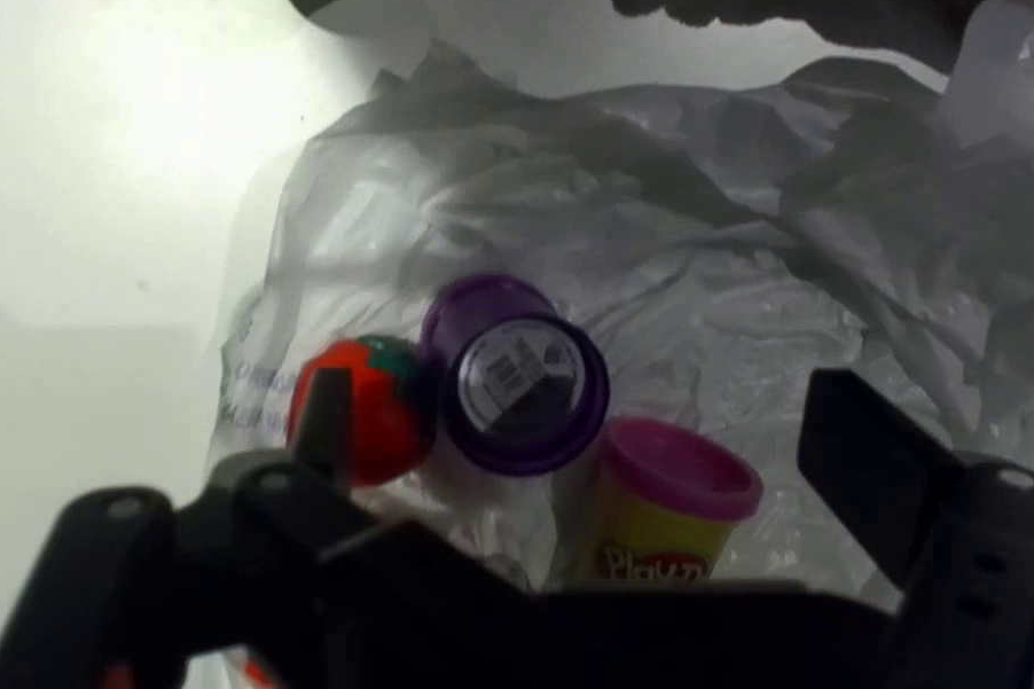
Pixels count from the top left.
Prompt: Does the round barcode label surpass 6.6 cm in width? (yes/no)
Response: no

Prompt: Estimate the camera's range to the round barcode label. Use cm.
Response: 23.3 cm

